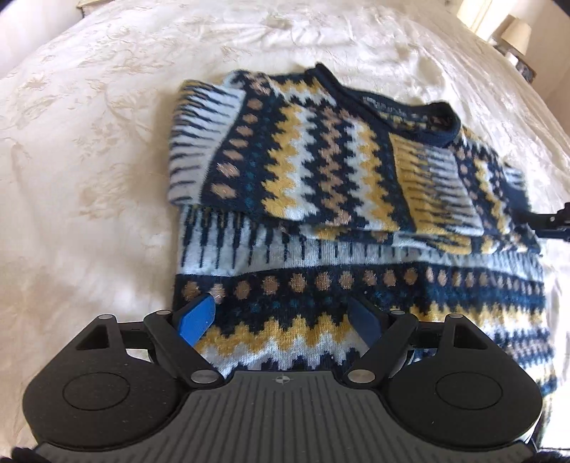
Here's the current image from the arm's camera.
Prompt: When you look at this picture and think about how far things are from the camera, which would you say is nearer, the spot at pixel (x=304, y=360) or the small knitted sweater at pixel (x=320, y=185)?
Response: The nearer one is the spot at pixel (x=304, y=360).

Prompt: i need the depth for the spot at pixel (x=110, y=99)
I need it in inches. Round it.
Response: It's roughly 8 in from the lens.

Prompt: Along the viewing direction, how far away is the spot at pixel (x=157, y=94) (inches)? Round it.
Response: It's roughly 8 in from the lens.

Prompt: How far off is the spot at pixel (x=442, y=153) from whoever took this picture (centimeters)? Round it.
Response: It's about 24 cm away.

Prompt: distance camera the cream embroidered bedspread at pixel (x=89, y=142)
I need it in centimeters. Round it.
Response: I'd say 17 cm.

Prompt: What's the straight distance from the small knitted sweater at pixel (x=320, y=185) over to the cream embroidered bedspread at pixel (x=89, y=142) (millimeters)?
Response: My estimate is 201 mm.

